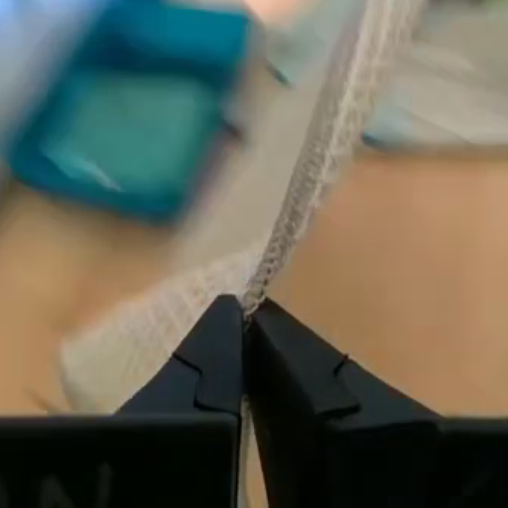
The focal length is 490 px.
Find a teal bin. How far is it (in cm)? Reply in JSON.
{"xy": [110, 145], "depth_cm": 49.1}
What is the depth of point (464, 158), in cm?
47.7
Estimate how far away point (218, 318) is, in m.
0.093
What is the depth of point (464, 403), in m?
0.367
